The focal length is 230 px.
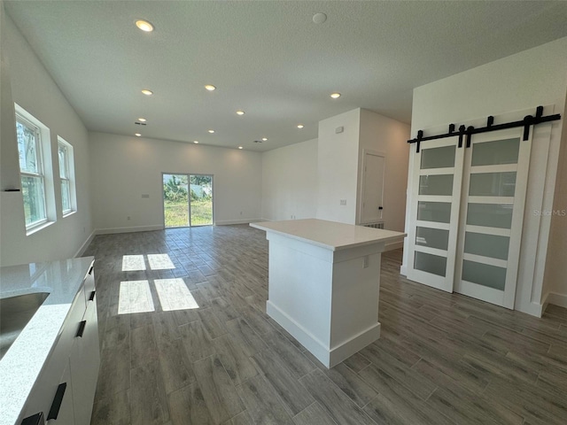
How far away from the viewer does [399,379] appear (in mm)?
1703

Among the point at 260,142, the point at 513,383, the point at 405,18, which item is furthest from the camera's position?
the point at 260,142

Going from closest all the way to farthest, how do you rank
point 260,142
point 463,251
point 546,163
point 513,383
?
point 513,383 → point 546,163 → point 463,251 → point 260,142

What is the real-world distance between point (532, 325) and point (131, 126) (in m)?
8.02

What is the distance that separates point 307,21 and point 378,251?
222cm

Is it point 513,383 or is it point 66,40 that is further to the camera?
point 66,40

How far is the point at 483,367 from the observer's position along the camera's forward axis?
1.83 metres

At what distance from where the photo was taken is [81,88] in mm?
3627

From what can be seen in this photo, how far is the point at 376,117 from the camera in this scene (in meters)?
4.65

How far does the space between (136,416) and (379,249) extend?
2.07m

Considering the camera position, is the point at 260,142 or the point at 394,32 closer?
the point at 394,32

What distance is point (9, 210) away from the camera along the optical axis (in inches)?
76.2

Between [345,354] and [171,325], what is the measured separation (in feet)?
5.57

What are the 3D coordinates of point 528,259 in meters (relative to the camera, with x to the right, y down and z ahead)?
(2.78, 0.54, 2.63)

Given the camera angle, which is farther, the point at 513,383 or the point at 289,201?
the point at 289,201

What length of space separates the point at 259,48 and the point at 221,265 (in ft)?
10.9

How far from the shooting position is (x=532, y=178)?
8.44 feet

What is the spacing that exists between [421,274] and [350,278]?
2217mm

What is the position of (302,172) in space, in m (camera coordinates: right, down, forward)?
(0.63, -1.33, 7.63)

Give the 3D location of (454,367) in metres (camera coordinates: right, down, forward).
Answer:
(1.35, 1.22, 1.82)

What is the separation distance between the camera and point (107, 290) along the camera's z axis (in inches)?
121

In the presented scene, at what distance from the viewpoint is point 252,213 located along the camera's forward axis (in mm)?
9484

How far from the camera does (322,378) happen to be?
171 cm
